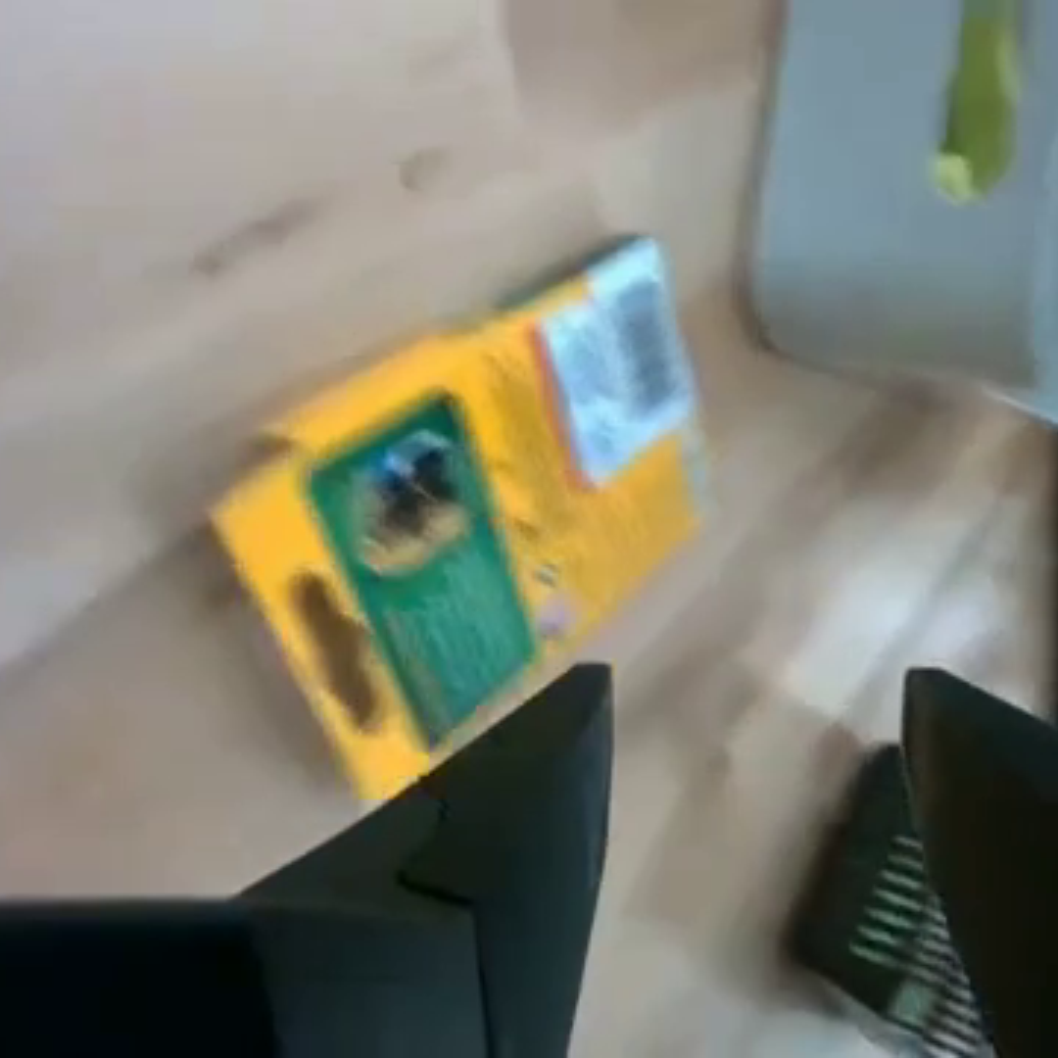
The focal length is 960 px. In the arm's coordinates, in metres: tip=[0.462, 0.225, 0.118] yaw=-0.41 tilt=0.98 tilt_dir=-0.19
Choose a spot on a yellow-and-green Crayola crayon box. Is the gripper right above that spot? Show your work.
Yellow-and-green Crayola crayon box: at (471, 501)
Going straight down, the gripper lands at: (323, 608)
Error right in the picture ≈ 0.032 m
Error up in the picture ≈ 0.014 m
Picture right, in the arm's axes = (cos(yaw), sin(yaw)) = (cos(-0.41), sin(-0.41)) = (0.917, -0.399)
Picture up, in the arm's axes = (-sin(yaw), cos(yaw)) = (0.399, 0.917)
Move = error right × picture right + error up × picture up = 0.032 × (0.917, -0.399) + 0.014 × (0.399, 0.917) = (0.035, 0.000) m
Target = tip + move = (0.462, 0.225) + (0.035, 0.000) = (0.497, 0.225) m
Distance to move = √(0.035² + 0.000²) = 0.035 m
Lined up (within 0.02 m)? 0.035 ≥ 0.02, so no
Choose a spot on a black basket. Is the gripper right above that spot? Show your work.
Black basket: at (871, 941)
Going straight down, the gripper lands at: (323, 608)
Error right in the picture ≈ 0.192 m
Error up in the picture ≈ -0.156 m
Picture right, in the arm's axes = (cos(yaw), sin(yaw)) = (cos(-0.41), sin(-0.41)) = (0.917, -0.399)
Picture up, in the arm's axes = (-sin(yaw), cos(yaw)) = (0.399, 0.917)
Move = error right × picture right + error up × picture up = 0.192 × (0.917, -0.399) + (-0.156) × (0.399, 0.917) = (0.114, -0.220) m
Target = tip + move = (0.462, 0.225) + (0.114, -0.220) = (0.576, 0.005) m
Distance to move = √(0.114² + (-0.220)²) = 0.248 m
Lined up (within 0.02 m)? 0.248 ≥ 0.02, so no
